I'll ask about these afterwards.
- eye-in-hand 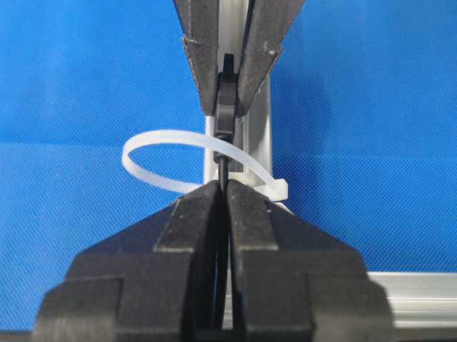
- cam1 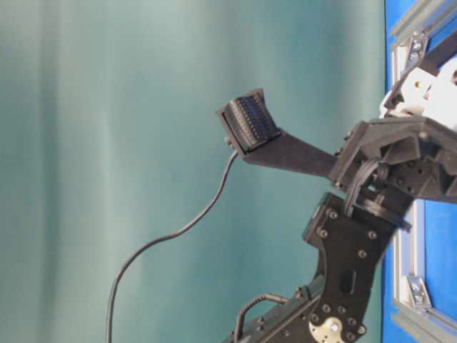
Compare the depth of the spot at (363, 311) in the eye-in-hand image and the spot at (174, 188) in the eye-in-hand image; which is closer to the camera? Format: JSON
{"estimate": "spot at (363, 311) in the eye-in-hand image"}

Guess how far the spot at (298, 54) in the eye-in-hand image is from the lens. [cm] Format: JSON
{"estimate_cm": 25.5}

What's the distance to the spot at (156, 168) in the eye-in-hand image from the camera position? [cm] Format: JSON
{"estimate_cm": 22.7}

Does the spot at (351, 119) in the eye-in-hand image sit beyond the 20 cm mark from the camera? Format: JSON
{"estimate": true}

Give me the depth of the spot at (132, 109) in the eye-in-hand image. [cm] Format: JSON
{"estimate_cm": 24.1}

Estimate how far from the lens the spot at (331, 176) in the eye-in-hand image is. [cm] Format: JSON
{"estimate_cm": 22.5}

